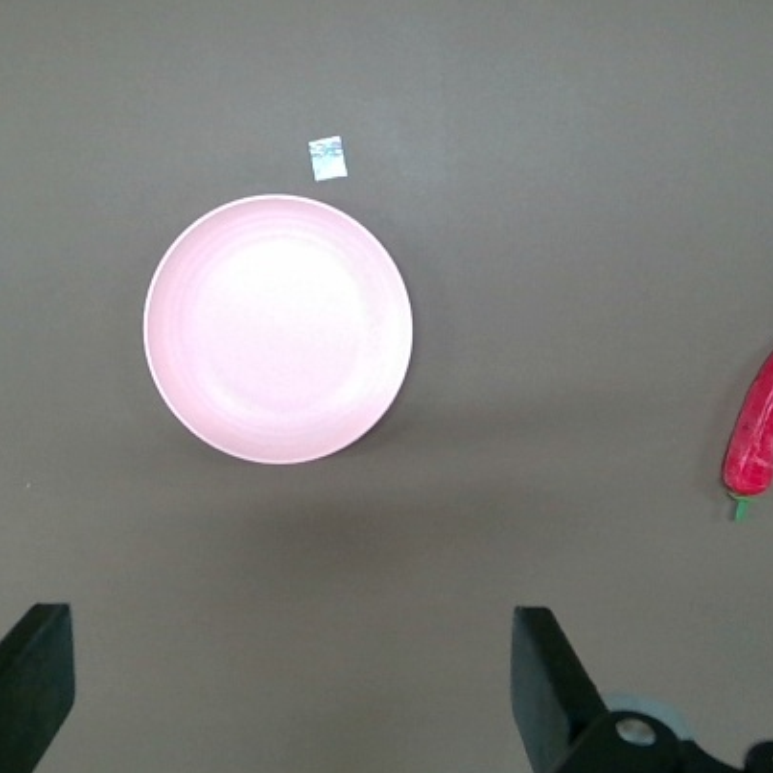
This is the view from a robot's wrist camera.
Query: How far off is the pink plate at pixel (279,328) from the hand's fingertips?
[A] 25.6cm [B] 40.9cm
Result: [B] 40.9cm
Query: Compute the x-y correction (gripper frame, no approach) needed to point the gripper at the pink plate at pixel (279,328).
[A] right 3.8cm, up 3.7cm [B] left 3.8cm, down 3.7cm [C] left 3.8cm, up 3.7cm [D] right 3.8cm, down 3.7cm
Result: [C] left 3.8cm, up 3.7cm
